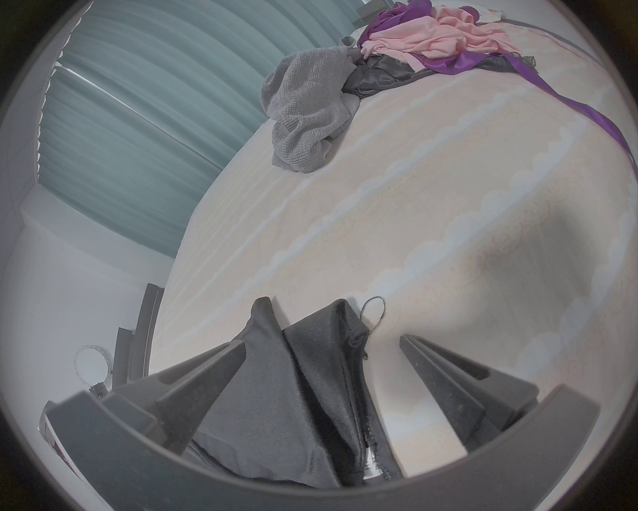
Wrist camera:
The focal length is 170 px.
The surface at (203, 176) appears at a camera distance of 136.4 cm.
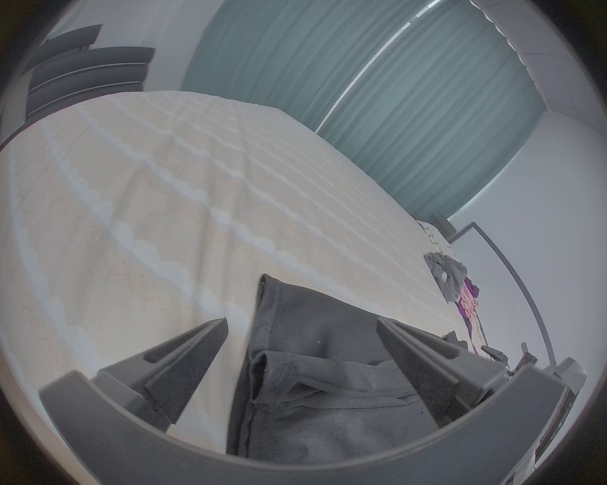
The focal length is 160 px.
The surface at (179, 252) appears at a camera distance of 11.0 cm.
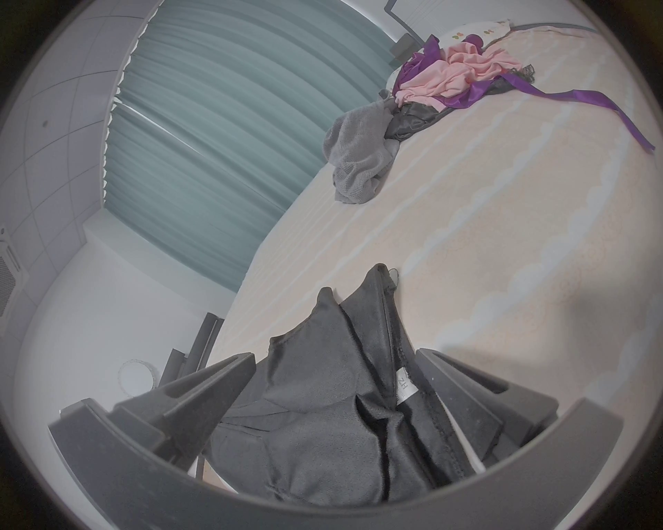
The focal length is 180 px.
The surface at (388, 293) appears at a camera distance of 14.6 cm.
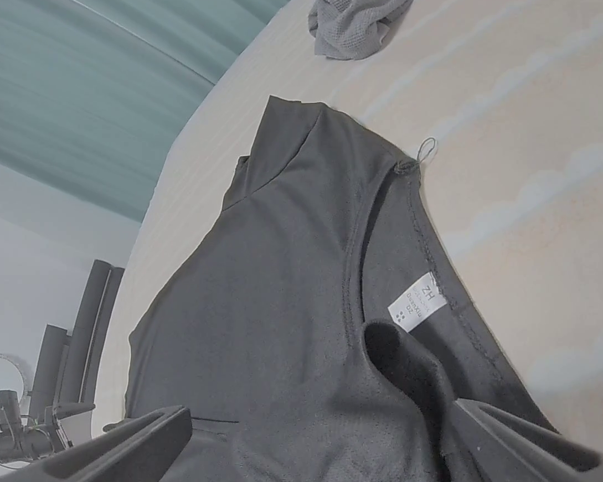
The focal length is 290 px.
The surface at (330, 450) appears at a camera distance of 12.3 cm.
